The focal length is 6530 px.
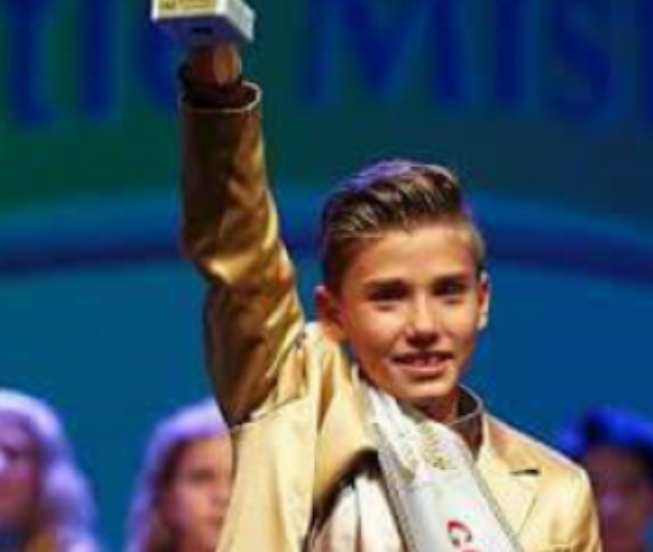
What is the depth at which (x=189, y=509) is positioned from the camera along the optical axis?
11.3 meters

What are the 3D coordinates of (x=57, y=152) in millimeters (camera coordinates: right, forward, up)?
(-607, 14709, 278)

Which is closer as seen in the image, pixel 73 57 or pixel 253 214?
pixel 253 214

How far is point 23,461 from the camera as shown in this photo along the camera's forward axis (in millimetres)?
13394

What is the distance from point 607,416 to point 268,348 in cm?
550

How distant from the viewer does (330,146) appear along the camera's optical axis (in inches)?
574

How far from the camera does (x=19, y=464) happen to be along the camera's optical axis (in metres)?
13.4

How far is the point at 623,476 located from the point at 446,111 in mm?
2434

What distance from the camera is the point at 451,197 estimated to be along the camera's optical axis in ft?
23.7

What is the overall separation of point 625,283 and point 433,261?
7.55 m

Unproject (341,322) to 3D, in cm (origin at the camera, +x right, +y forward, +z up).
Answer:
(2, 724, -5)

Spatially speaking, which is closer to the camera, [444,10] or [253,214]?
[253,214]

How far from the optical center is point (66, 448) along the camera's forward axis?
13.9 m

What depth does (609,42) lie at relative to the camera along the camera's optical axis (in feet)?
48.1

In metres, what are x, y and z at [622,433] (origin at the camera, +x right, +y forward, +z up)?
(0.56, 12.39, -0.30)

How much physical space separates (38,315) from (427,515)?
762cm

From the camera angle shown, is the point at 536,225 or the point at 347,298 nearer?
the point at 347,298

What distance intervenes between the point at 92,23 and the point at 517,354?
3.97 ft

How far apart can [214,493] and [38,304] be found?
10.7ft

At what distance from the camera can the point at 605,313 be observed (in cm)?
1460

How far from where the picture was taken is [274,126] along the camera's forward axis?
1457 centimetres
